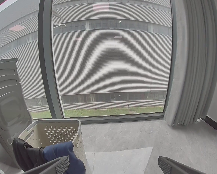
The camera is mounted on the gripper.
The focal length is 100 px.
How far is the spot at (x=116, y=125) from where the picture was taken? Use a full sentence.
The camera sees the spot at (x=116, y=125) at a depth of 1.079 m.
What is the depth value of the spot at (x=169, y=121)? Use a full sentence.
The spot at (x=169, y=121) lies at roughly 0.965 m from the camera.
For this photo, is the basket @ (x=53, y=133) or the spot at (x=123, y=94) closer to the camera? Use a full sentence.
Of the basket @ (x=53, y=133) and the spot at (x=123, y=94), the one in front from the camera's view is the basket @ (x=53, y=133).
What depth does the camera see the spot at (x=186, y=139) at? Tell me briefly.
The scene depth at the spot at (x=186, y=139) is 0.727 m.
